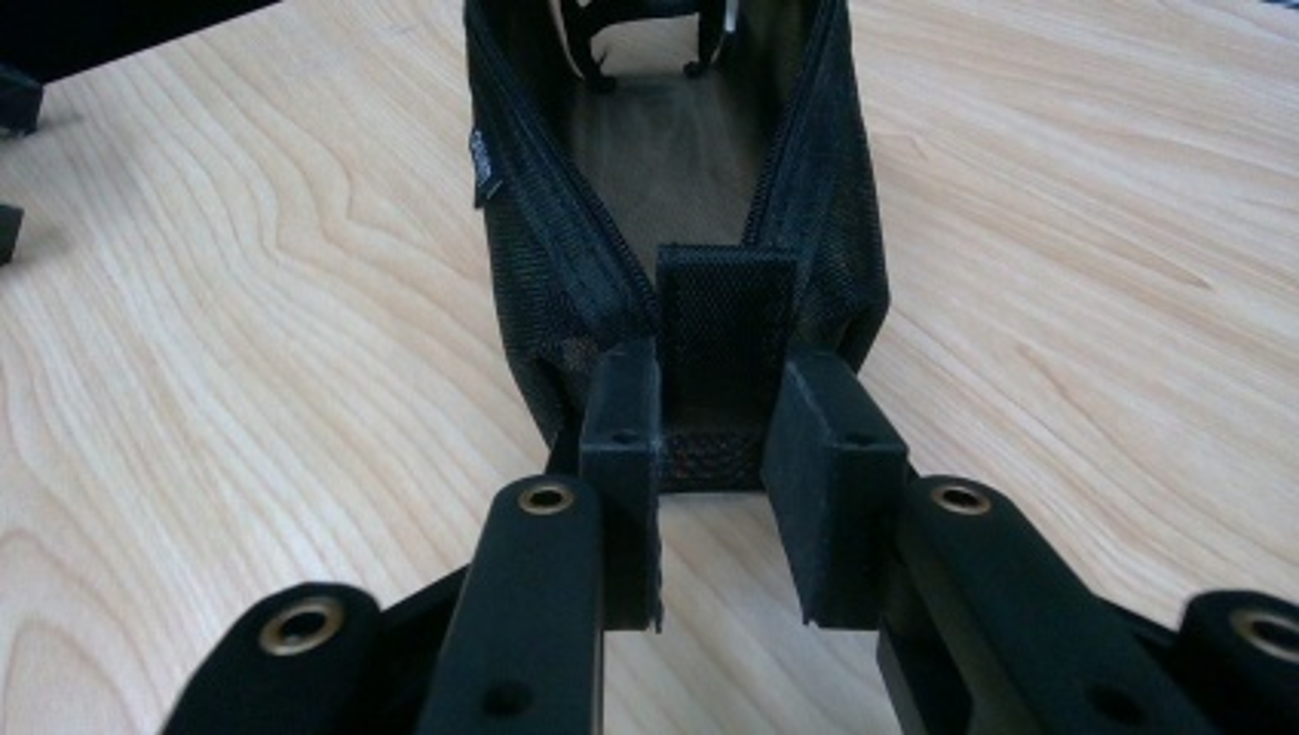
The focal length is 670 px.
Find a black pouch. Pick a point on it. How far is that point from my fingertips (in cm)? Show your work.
Where the fingertips would meet: at (701, 405), depth ≈ 11.2 cm
Black pouch: at (678, 188), depth ≈ 22.5 cm
Ahead = object depth − fingertip depth = 22.5 − 11.2 = 11.3 cm
Right of the fingertips ≈ 0.1 cm
Down from the fingertips ≈ -6.7 cm
Straight-line distance = √(ahead² + right² + down²) = √(11.3² + 0.1² + (-6.7)²) = 13.1 cm
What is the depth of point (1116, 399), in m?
0.17
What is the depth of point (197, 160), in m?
0.26
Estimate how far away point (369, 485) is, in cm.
16.5
